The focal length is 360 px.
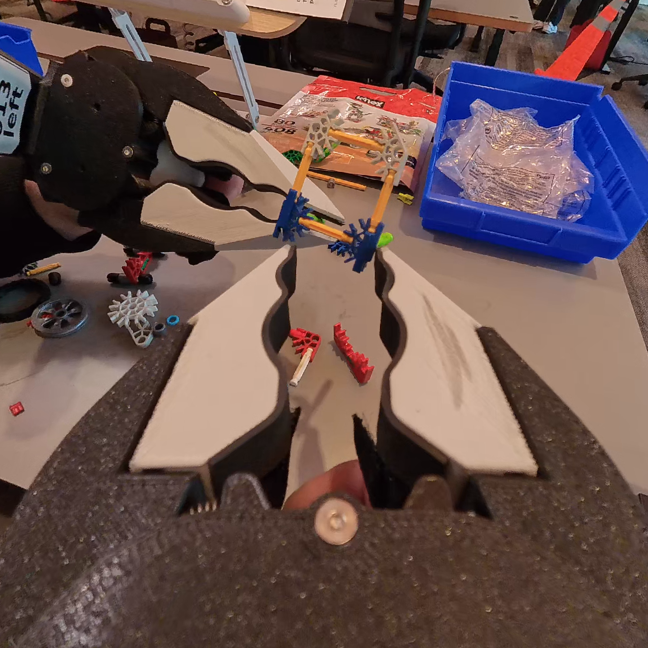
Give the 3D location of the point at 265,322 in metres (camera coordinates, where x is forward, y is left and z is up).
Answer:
(0.096, 0.015, 0.001)

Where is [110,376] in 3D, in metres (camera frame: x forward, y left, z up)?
(0.286, 0.159, -0.036)

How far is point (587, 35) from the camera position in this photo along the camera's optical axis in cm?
237.9

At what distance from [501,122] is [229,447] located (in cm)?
53.0

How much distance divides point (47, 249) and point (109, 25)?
9.620ft

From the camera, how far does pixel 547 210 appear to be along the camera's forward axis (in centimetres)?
38.2

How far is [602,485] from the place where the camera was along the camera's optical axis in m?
0.061

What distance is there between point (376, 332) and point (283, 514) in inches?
10.71

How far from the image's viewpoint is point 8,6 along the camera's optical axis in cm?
223.2

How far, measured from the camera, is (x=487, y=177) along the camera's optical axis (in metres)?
0.393

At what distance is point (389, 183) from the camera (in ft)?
0.446

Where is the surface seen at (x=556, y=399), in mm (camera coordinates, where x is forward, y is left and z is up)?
(75, -48, -15)

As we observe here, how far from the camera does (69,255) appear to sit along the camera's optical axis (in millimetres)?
361

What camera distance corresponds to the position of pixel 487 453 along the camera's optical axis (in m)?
0.066

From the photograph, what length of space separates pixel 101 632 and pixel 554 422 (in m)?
0.076

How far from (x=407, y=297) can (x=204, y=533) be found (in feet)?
0.243

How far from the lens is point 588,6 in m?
3.700

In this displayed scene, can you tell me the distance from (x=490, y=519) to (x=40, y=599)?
6.3 centimetres
